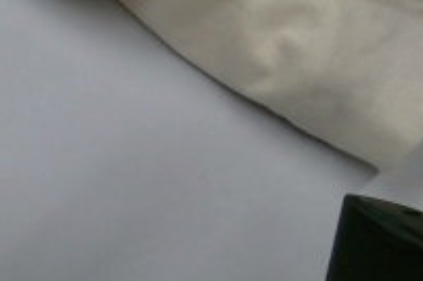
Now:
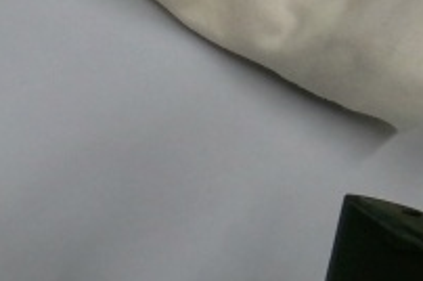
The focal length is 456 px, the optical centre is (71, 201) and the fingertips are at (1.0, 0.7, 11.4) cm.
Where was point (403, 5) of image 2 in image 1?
[383, 60]
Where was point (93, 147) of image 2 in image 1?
[98, 170]
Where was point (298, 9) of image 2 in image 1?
[285, 53]
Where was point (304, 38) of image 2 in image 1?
[291, 84]
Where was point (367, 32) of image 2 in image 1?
[349, 83]
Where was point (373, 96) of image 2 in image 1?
[354, 140]
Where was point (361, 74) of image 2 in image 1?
[342, 120]
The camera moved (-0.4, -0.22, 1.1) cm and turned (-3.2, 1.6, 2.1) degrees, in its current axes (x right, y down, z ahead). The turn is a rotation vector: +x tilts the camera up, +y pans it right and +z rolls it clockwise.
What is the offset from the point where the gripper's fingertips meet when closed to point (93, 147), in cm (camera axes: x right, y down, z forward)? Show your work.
Same point in image 1: (98, 170)
Lens distortion: small
Without the rotation = (98, 170) rotated by (3.2, -1.6, -2.1) degrees = (84, 144)
Parallax in x = 84 − 93 = -9 px, too small to triangulate
Depth by eye ≈ 15.3 cm
Right of the camera = (x − centre x) × depth ÷ focal length = (93 − 71) × 15.3 ÷ 456 = 0.7 cm
Down from the camera = (y − centre y) × depth ÷ focal length = (147 − 201) × 15.3 ÷ 456 = -1.8 cm
Offset = (right, down, depth) − fingertips = (0.7, -1.8, 15.3) − (1.0, 0.7, 11.4) = (-0.3, -2.5, 3.9) cm
Between the fingers? no
